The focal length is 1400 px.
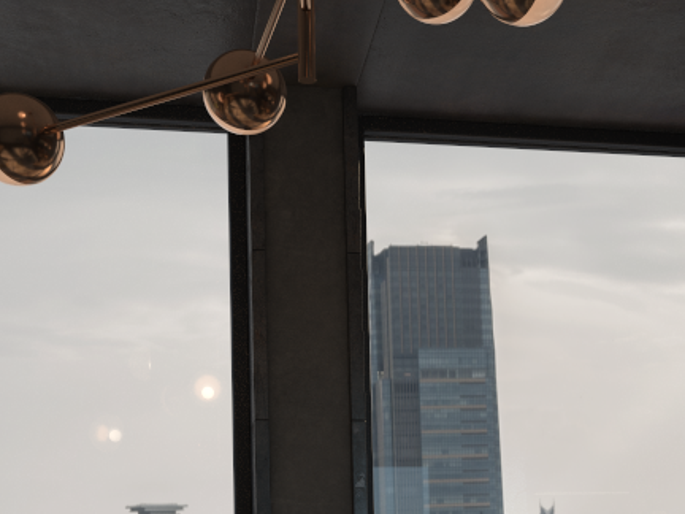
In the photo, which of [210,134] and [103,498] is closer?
[103,498]

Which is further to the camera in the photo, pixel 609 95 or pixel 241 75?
pixel 609 95

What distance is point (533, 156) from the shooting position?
5562mm

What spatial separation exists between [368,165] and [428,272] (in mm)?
458

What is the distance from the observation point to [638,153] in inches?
221

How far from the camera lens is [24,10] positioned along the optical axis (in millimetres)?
4687

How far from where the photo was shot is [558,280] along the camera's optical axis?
544 cm

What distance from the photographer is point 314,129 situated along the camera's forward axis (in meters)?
5.19

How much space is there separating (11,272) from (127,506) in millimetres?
919

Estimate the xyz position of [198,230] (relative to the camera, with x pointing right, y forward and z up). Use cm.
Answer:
(-52, 532, 9)

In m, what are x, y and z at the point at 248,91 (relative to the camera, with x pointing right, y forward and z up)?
(-0.21, 3.34, 0.36)

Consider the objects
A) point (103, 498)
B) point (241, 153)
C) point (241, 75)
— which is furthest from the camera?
point (241, 153)

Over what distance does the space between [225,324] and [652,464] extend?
1.70 metres

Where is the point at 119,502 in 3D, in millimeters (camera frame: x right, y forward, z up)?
(-790, 5025, -864)

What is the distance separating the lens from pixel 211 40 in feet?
16.0

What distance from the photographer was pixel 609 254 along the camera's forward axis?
550 cm

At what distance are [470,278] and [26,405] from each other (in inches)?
66.2

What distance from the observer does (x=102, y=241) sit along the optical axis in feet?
17.3

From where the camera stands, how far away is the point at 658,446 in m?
5.31

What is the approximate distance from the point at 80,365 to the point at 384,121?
1.45 metres

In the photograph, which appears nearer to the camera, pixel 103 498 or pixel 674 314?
pixel 103 498

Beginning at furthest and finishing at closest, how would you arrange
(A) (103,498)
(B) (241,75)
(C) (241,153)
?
(C) (241,153) > (A) (103,498) > (B) (241,75)

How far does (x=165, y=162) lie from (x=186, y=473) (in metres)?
1.14
